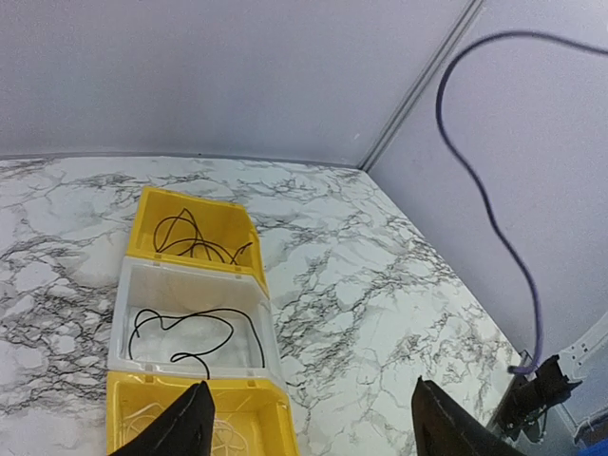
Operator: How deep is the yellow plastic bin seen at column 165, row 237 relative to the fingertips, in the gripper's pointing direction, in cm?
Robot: 28.9 cm.
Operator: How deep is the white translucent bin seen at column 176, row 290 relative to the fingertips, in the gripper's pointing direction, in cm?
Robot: 20.5 cm.
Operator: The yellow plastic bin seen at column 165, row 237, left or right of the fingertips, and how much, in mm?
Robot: Left: 190 mm.
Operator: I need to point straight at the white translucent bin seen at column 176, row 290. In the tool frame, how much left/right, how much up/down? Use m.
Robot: Left: 0.146 m, then down: 0.102 m.
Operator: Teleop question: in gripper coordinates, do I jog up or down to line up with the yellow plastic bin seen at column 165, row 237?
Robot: Down.
